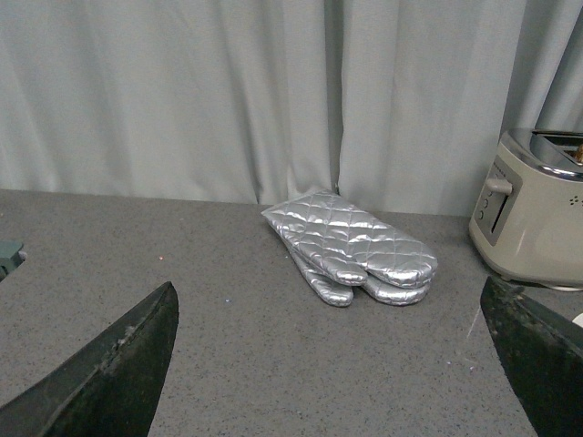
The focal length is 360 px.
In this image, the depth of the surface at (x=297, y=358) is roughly 41.8 cm.
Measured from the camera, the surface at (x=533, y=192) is 46.2 cm away.
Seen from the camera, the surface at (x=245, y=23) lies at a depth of 54.1 cm.
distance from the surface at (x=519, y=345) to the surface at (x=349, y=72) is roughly 53.1 cm
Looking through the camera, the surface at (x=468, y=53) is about 53.3 cm away.
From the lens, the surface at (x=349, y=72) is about 54.7 cm away.
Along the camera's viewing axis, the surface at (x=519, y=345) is 8.3 cm out.
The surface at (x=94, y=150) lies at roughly 67.4 cm from the camera.
